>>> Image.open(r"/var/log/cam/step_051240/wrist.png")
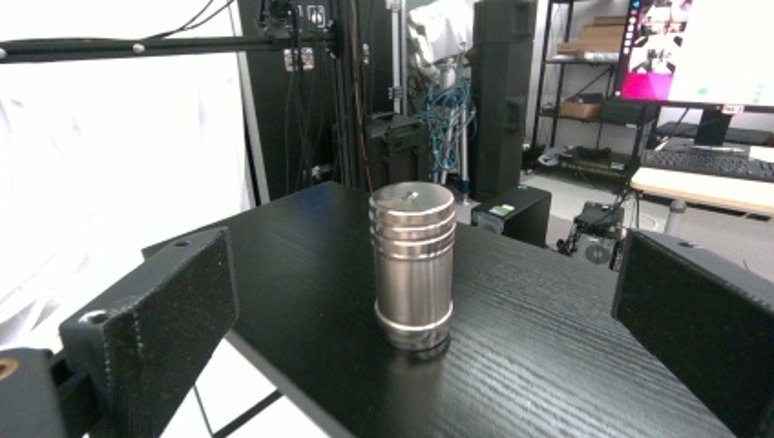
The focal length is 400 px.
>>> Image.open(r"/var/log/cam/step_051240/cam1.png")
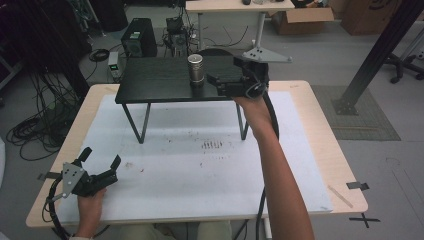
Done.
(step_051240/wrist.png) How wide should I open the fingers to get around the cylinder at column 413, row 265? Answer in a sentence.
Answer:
A gripper closing on the cylinder at column 413, row 265 needs an opening of about 3.8 cm.
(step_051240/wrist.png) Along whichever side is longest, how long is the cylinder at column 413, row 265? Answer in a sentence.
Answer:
The true length of the cylinder at column 413, row 265, not its pixel size, is 8.7 cm.
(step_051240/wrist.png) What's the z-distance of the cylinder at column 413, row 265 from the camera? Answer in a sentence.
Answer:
Measured from the camera, the cylinder at column 413, row 265 is 18.5 cm away.
